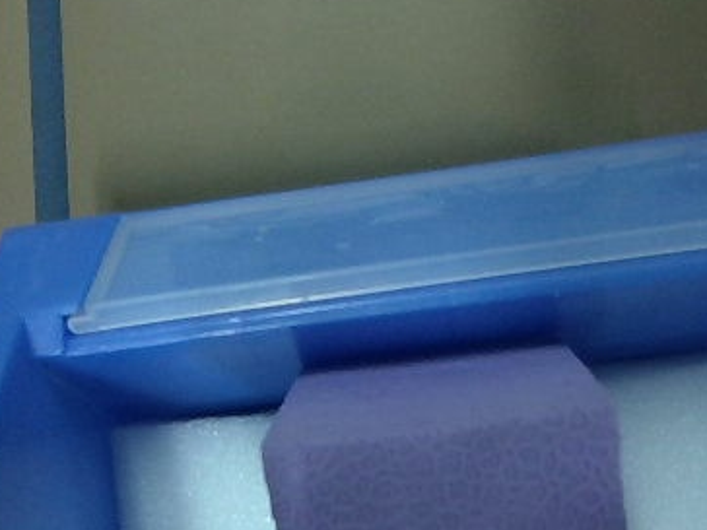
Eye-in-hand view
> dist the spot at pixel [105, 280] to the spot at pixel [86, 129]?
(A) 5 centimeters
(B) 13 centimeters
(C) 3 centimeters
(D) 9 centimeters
D
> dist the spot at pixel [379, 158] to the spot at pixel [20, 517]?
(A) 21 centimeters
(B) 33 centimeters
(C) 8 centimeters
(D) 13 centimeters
D
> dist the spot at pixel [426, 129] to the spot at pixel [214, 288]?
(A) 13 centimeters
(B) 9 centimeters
B
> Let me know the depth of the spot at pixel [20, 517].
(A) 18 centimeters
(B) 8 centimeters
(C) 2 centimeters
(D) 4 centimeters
A
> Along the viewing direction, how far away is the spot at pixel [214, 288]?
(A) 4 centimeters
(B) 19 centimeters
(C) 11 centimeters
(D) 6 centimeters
B
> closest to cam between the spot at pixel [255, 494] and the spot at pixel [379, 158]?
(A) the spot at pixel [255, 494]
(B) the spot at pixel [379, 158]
A
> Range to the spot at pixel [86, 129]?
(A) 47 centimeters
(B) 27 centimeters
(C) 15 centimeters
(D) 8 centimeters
B
